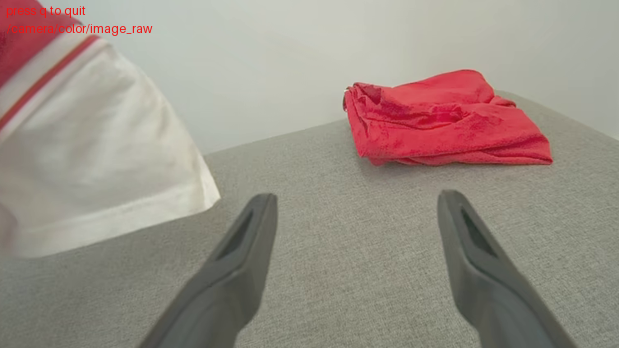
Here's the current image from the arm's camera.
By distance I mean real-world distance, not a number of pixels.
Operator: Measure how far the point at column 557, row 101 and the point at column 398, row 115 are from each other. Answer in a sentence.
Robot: In the real scene, the point at column 557, row 101 and the point at column 398, row 115 are separated by 53.8 cm, point to point.
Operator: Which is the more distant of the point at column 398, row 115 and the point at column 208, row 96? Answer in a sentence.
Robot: From the camera's viewpoint, the farther of the point at column 398, row 115 and the point at column 208, row 96 is the point at column 208, row 96.
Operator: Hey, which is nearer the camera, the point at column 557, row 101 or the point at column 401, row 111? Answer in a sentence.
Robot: Comparing the point at column 557, row 101 and the point at column 401, row 111, the smaller distance from the camera belongs to the point at column 401, row 111.
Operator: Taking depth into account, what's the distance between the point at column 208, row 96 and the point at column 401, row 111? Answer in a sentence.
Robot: From the point at column 208, row 96 to the point at column 401, row 111 it is 37.7 cm.
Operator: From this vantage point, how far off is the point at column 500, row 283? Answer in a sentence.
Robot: In camera coordinates, the point at column 500, row 283 has a depth of 7.7 cm.
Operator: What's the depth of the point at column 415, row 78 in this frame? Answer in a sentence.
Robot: The distance between the lens and the point at column 415, row 78 is 65.0 cm.
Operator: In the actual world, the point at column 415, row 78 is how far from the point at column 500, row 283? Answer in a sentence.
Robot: The straight-line distance between the point at column 415, row 78 and the point at column 500, row 283 is 61.7 cm.
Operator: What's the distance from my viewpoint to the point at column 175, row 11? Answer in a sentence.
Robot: The point at column 175, row 11 is at a depth of 57.8 cm.
